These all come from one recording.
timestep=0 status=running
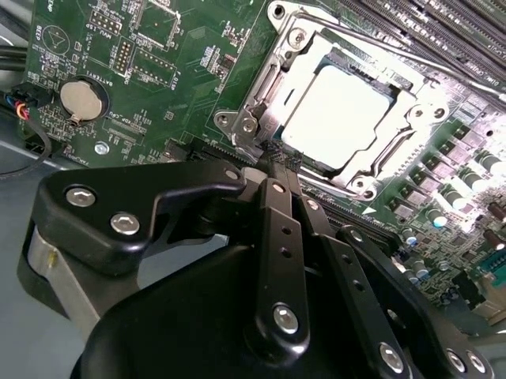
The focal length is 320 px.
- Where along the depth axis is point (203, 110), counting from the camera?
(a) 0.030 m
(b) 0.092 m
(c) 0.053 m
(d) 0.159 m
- d
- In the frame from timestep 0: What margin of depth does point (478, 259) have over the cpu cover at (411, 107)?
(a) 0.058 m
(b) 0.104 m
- a
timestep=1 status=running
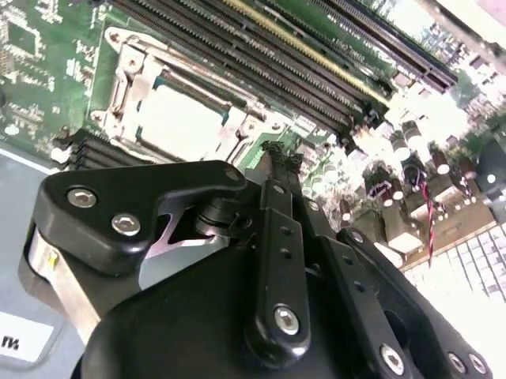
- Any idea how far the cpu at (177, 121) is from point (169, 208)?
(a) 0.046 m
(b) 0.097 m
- b
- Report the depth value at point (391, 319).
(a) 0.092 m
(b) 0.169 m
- a
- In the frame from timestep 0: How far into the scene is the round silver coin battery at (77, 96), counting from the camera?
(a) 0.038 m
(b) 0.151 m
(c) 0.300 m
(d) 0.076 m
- b
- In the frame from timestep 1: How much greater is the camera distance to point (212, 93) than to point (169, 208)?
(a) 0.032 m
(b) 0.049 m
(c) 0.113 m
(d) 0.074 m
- d
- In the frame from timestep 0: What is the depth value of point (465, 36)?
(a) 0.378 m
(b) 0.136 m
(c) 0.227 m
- b
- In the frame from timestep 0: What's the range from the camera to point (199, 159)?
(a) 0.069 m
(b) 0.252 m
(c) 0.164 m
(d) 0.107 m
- c
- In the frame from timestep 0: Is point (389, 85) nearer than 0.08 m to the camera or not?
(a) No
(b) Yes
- a
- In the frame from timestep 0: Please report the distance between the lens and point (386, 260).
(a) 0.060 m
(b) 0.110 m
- b
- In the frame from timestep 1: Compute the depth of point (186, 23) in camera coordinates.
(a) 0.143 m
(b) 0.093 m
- a
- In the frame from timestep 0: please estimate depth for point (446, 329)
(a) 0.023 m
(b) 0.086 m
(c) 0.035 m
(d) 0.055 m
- b
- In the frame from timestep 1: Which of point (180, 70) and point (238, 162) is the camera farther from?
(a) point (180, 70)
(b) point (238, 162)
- b
